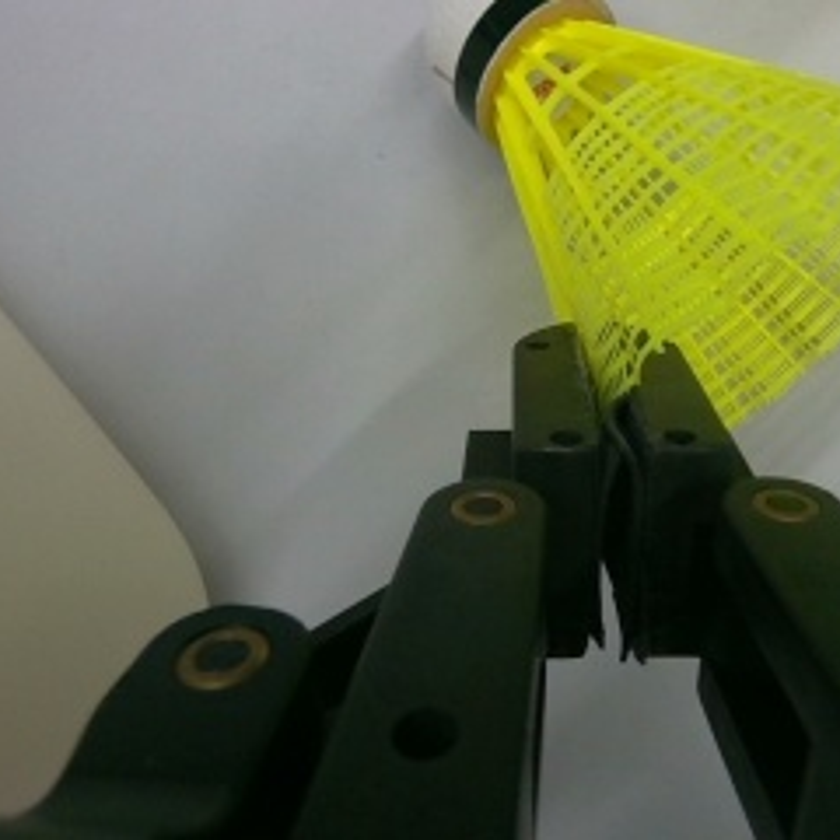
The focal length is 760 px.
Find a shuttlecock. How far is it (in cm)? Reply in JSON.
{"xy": [743, 194], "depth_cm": 9.3}
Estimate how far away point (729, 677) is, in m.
0.079
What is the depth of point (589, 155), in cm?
9.6
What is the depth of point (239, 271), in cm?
13.6
